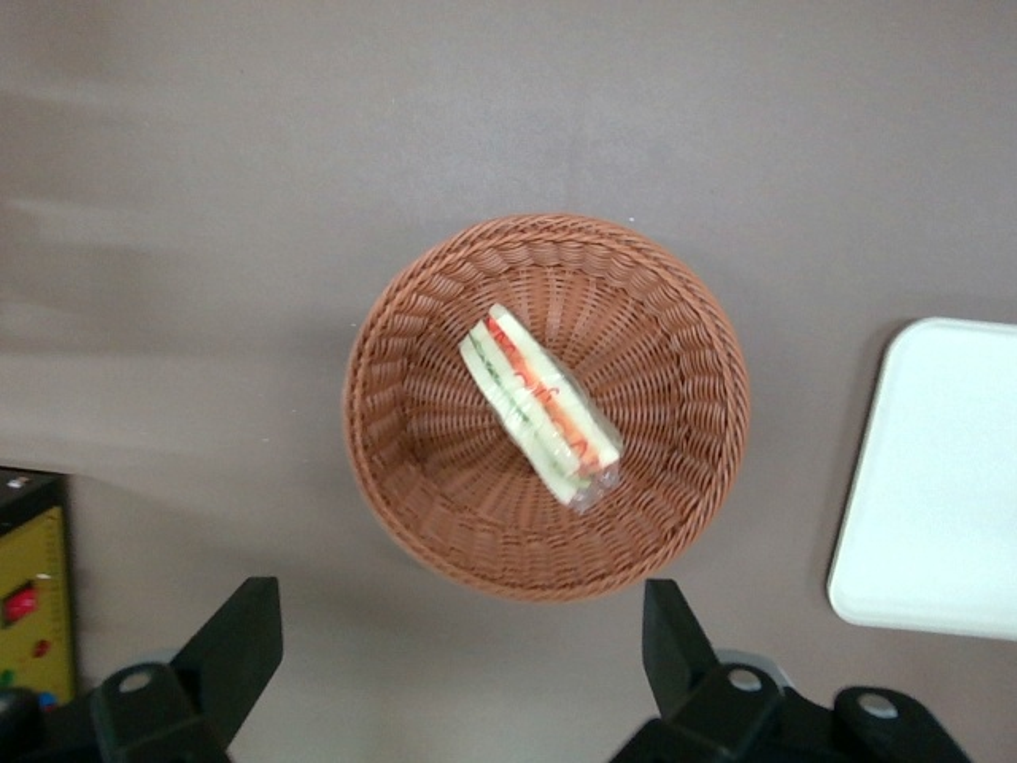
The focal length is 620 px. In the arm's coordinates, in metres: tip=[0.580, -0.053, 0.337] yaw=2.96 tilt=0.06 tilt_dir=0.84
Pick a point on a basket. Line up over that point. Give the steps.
Basket: pixel (699, 318)
Where the gripper would land: (504, 385)
Offset right in the picture ≈ 0.135 m
Offset up in the picture ≈ 0.042 m
Picture right, in the arm's axes = (cos(yaw), sin(yaw)) = (cos(2.96), sin(2.96)) = (-0.984, 0.181)
Picture up, in the arm's axes = (-sin(yaw), cos(yaw)) = (-0.181, -0.984)
Move = offset right × picture right + offset up × picture up = 0.135 × (-0.984, 0.181) + 0.042 × (-0.181, -0.984) = (-0.140, -0.017) m
New position = tip + move = (0.580, -0.053) + (-0.140, -0.017) = (0.440, -0.070) m
Distance to move = √((-0.140)² + (-0.017)²) = 0.141 m
Lined up to begin with (within 0.02 m)? 0.141 ≥ 0.02, so no
